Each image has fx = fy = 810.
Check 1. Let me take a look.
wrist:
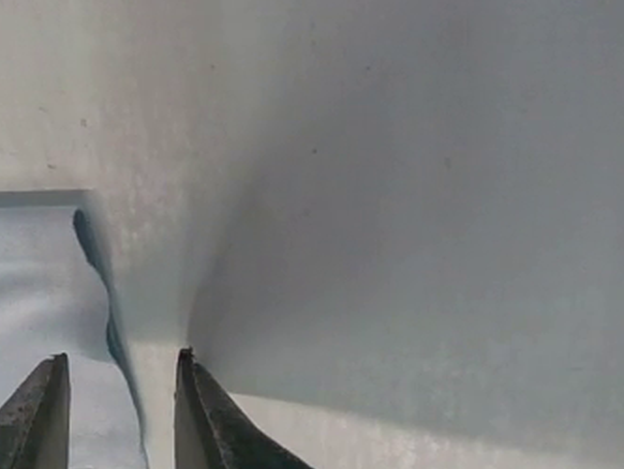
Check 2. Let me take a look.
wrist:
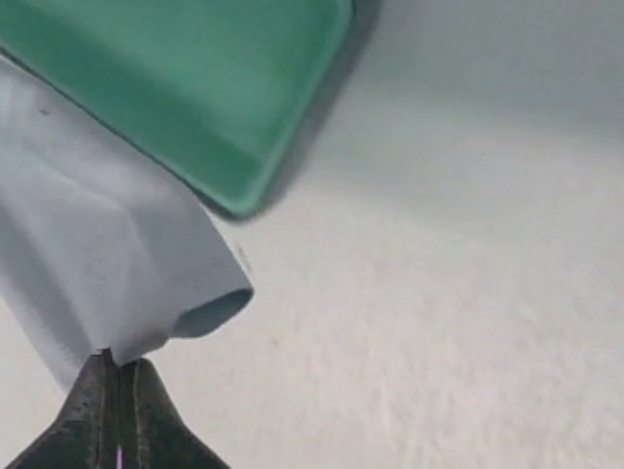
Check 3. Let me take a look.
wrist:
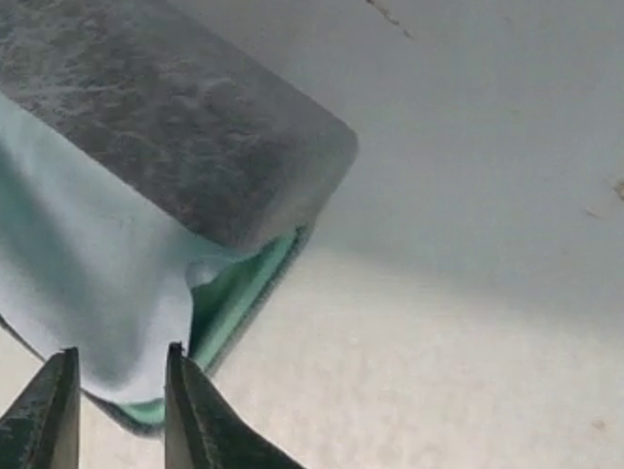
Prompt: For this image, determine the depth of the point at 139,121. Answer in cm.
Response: 11.2 cm

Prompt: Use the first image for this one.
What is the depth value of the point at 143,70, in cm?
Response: 12.7 cm

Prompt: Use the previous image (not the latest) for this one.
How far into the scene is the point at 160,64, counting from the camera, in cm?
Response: 22.8 cm

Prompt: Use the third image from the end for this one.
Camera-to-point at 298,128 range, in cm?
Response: 12.5 cm

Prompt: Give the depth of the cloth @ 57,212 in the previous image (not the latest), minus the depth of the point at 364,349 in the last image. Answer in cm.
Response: -3.3 cm

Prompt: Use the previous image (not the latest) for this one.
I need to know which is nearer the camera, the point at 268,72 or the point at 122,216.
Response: the point at 122,216

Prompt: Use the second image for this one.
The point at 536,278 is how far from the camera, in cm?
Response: 19.8 cm

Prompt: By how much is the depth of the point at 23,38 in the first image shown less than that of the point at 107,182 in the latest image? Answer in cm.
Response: 5.9 cm

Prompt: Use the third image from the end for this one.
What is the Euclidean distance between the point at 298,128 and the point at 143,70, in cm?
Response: 2.6 cm

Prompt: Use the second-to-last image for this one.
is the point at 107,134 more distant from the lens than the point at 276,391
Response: no

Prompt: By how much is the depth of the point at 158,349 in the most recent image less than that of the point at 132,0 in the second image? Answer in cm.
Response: 4.0 cm

